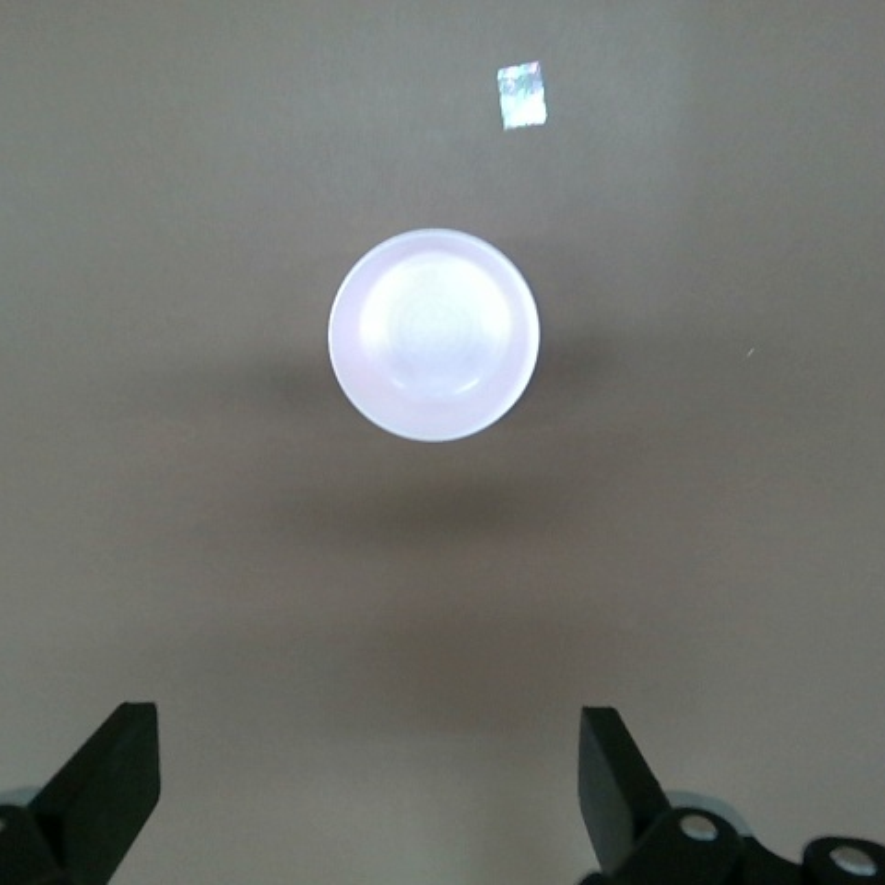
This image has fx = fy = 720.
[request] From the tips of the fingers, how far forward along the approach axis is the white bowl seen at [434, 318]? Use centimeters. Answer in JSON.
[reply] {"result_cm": 28.8}
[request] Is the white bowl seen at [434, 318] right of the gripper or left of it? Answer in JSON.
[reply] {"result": "right"}
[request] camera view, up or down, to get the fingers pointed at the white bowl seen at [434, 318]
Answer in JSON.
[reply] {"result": "up"}
